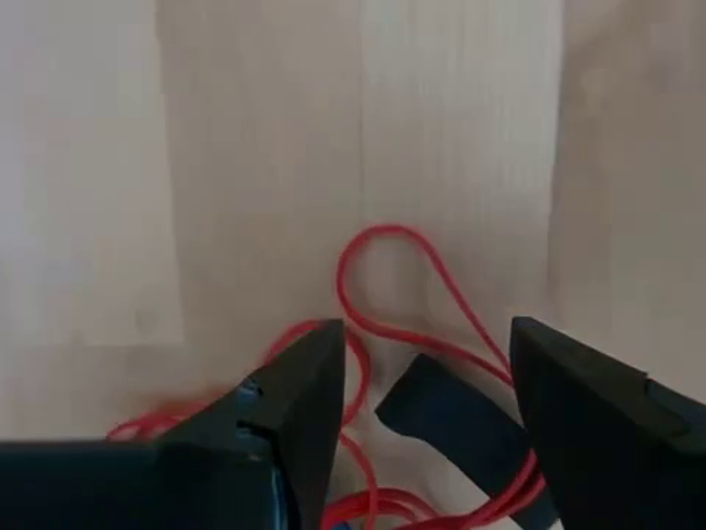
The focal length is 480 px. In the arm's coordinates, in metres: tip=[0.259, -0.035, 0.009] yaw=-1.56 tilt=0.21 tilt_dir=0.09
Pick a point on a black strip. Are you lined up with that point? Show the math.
Black strip: at (450, 420)
Spot straight below the gripper: (416, 322)
Offset right in the image ~ 0.010 m
Offset up in the image ~ -0.026 m
Image right, in the arm's axes = (cos(yaw), sin(yaw)) = (cos(-1.56), sin(-1.56)) = (0.011, -1.000)
Image up, in the arm's axes = (-sin(yaw), cos(yaw)) = (1.000, 0.011)
Move = offset right * image right + offset up * image up = 0.010 * (0.011, -1.000) + (-0.026) * (1.000, 0.011) = (-0.026, -0.010) m
New position = tip + move = (0.259, -0.035) + (-0.026, -0.010) = (0.233, -0.045) m
Length of the move = sqrt((-0.026)**2 + (-0.010)**2) = 0.028 m
Lined up (within 0.02 m)? 0.028 >= 0.02, so no
